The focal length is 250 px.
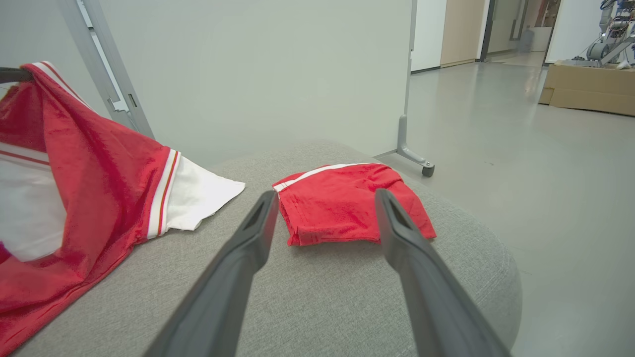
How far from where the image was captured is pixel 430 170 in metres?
1.058

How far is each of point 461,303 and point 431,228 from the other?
25.3 centimetres

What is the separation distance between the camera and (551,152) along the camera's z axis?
1161mm

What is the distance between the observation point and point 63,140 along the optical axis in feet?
0.826

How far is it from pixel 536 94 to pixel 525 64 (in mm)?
1783

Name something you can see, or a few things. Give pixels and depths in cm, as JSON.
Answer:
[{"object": "cloth", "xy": [75, 188], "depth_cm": 25.1}]

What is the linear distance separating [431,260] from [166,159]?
1.246ft

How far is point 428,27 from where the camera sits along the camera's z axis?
10.558 feet

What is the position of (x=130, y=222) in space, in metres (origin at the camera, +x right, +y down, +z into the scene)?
(-0.238, 0.059, 0.310)

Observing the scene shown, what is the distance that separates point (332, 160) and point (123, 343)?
0.385m

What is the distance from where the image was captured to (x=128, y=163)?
30.6 cm

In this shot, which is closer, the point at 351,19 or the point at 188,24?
the point at 188,24

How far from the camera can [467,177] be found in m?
1.071

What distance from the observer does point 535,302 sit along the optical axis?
58.0 centimetres

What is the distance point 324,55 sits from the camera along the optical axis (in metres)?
0.823

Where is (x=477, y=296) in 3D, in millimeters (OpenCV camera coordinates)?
(166, 121, 242)

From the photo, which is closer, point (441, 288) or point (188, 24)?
point (441, 288)

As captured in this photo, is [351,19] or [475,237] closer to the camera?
[475,237]
